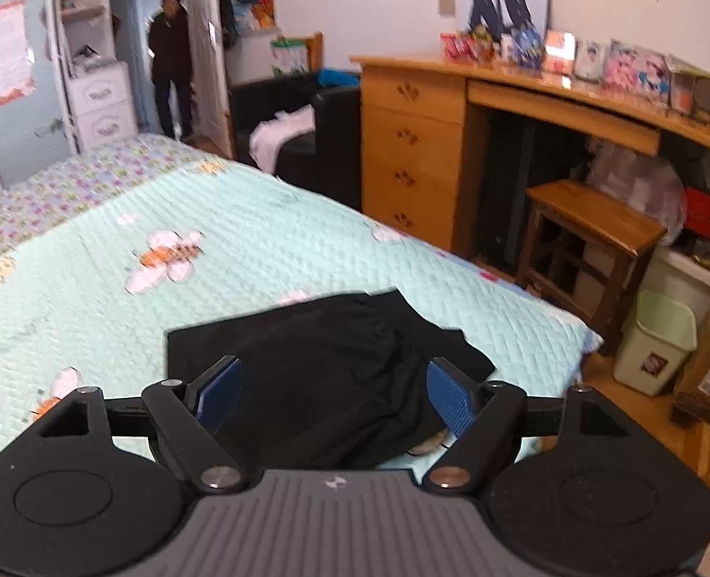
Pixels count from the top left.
Q1. Give me the difference in range between point (421,179) and the green bin seen at (655,343), the first being farther. (Unit: centimetres) A rough figure will do. Write numbers in words.
A1. thirty-eight centimetres

Q2. Can you tell how far the stool seen at (592,229) is from the camera in centimetres? A rough figure will do. Write numbers in words.
A2. seventy-eight centimetres

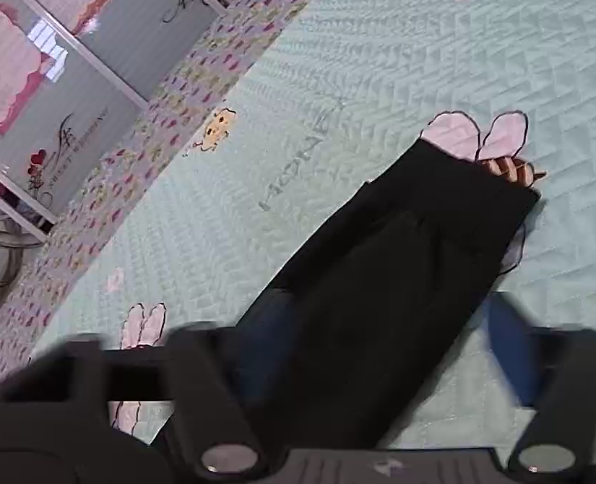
Q3. Give me the difference in range between point (221,263) and point (513,113), the first being farther. (Unit: centimetres) A rough figure will do. Write numbers in words.
A3. eighteen centimetres

Q4. Can you tell how far the trouser leg seen at (389,280) is from the camera in centimetres? A rough figure will do. Write numbers in words.
A4. twenty-eight centimetres

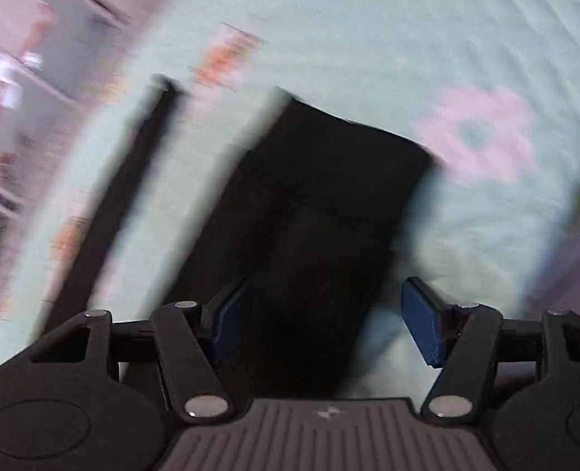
Q5. Give me the difference in range between point (232,20) and point (521,264), the first being farther. (Unit: centimetres) A rough figure will do. Write numbers in words.
A5. thirty-two centimetres

Q6. Can you tell how far point (444,5) is from the camera in centimetres? A rough figure will do. Write numbers in words.
A6. twenty centimetres

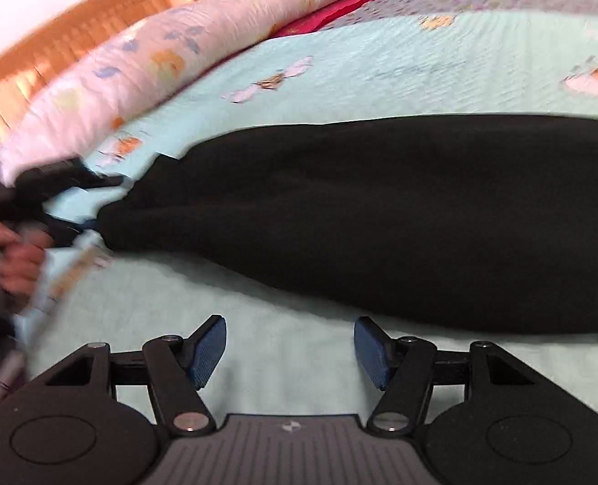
Q7. Give me the difference in range between the red cloth seen at (329,14) and the long floral pillow seen at (183,51), the first being farther. (Unit: centimetres) A rough figure will do. Write numbers in words.
A7. thirty-two centimetres

Q8. Can you tell how far the mint bee quilt seen at (292,305) is from the camera in centimetres? A rough figure will do. Write numbers in words.
A8. nineteen centimetres

